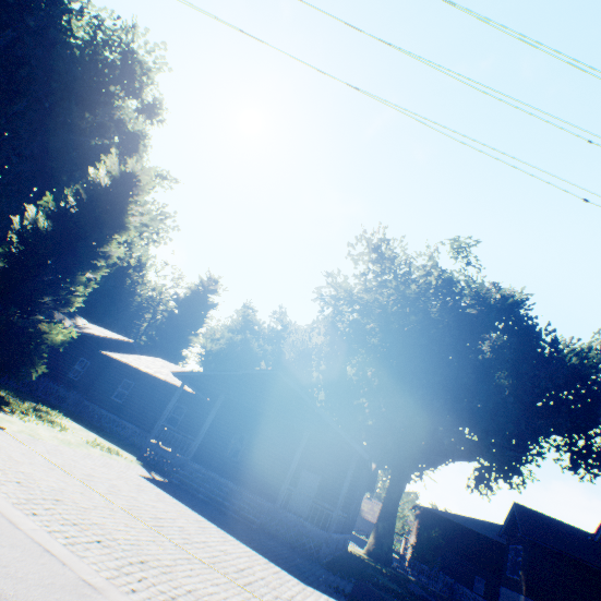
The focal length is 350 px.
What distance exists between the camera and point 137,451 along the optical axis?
21.6m

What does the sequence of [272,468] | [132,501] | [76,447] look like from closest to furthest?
[132,501], [76,447], [272,468]

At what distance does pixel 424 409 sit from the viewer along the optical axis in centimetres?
3255

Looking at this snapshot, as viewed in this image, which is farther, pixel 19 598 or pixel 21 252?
pixel 21 252

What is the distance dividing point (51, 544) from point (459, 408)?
103ft

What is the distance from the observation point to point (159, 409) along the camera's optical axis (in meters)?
24.2

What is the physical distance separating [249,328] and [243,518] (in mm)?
61316

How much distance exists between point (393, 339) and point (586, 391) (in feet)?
50.4

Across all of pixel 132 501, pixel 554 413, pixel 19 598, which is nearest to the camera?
pixel 19 598

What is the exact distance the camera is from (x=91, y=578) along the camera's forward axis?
14.4 feet

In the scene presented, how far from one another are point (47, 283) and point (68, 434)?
6.92 meters

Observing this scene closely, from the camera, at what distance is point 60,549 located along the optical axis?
475 centimetres

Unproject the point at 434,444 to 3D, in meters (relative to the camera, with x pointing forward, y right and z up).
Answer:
(31.84, 12.28, -13.20)

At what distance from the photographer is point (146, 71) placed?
143 feet

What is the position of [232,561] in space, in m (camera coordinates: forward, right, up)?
(8.37, -1.62, -6.29)

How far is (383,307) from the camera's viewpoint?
3180 centimetres

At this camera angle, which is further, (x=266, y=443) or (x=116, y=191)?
(x=266, y=443)

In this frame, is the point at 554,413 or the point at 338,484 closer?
the point at 338,484

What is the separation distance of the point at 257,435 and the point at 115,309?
37026 millimetres

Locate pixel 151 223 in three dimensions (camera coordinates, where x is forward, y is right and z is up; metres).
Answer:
(42.69, -18.24, 9.41)

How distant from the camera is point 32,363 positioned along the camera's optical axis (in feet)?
55.7

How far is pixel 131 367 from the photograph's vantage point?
26535mm

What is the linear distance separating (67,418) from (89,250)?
32.2 ft
